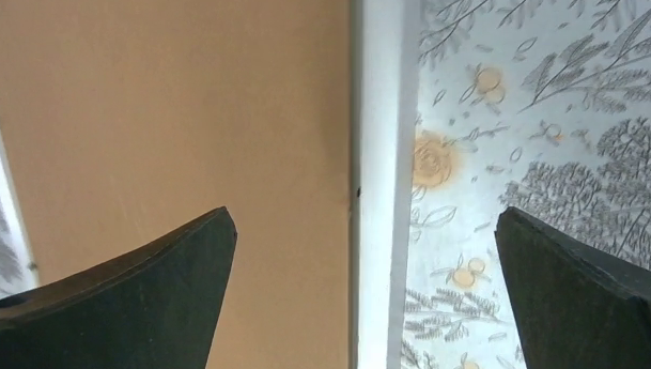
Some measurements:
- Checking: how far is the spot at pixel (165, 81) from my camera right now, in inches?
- 10 inches.
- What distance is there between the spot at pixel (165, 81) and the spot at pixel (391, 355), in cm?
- 21 centimeters.
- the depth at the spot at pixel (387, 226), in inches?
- 10 inches.
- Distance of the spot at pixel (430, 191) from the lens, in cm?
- 24 centimeters.
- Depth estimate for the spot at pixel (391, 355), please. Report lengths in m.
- 0.29 meters.
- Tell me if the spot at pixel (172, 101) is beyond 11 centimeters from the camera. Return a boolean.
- True
